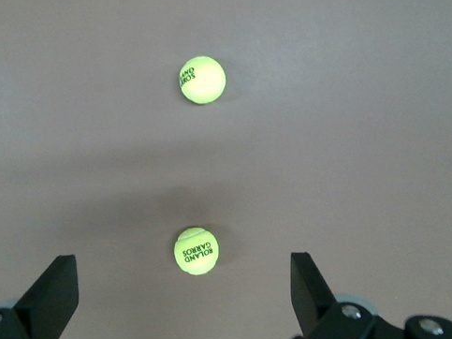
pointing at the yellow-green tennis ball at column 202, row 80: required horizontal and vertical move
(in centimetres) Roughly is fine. right by 1 and up by 9
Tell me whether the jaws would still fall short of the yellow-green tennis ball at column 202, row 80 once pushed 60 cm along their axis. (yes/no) No
